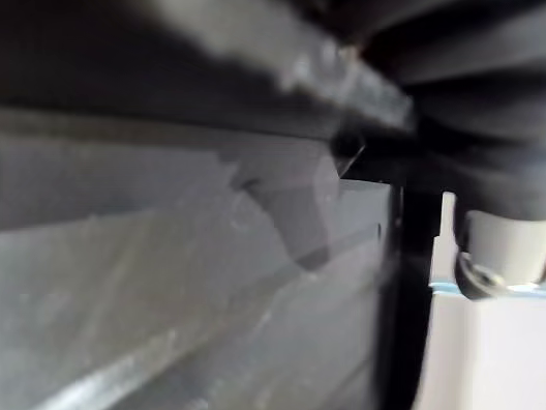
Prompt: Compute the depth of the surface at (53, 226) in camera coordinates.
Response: 3.7 centimetres

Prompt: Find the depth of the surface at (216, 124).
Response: 5.2 centimetres

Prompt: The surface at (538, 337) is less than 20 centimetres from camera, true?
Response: nope

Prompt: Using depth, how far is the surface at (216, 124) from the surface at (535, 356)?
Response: 78.4 centimetres

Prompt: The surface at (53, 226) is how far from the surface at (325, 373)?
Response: 8.4 centimetres

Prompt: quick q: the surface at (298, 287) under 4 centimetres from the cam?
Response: nope

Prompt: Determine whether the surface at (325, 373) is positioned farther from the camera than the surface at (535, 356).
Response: nope

